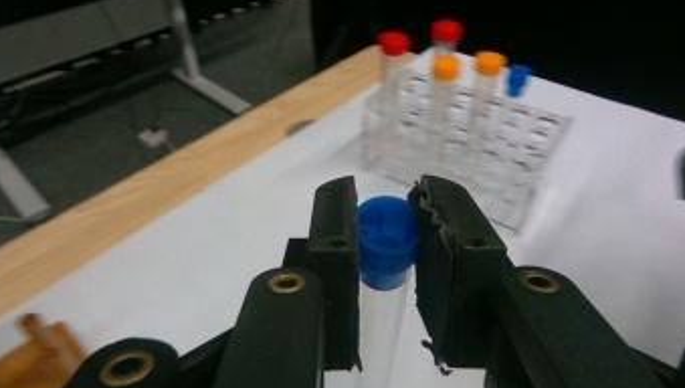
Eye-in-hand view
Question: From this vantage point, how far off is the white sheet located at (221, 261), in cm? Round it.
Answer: ~34 cm

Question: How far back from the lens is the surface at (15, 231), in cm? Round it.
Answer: ~122 cm

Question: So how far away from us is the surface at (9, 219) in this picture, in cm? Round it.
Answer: ~125 cm

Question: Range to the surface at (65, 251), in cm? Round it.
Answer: ~38 cm

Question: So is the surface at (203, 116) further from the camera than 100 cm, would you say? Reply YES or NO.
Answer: YES

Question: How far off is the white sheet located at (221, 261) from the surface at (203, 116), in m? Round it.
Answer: ~1.41 m

